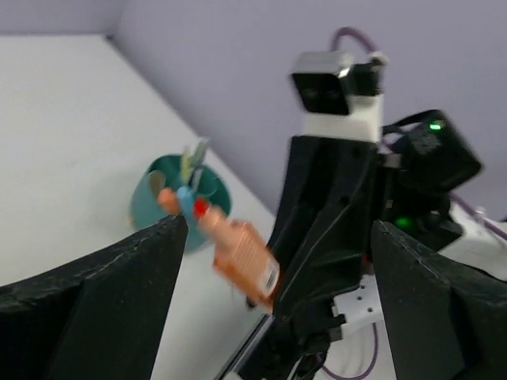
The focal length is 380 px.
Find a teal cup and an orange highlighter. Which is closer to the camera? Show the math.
Teal cup: pixel (163, 171), depth ≈ 61.9 cm
Orange highlighter: pixel (245, 261), depth ≈ 17.6 cm
Compare the depths: 17.6 < 61.9
Closer to the camera: orange highlighter
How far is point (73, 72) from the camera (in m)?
0.742
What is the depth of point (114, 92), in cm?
77.9
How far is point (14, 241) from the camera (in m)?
0.485
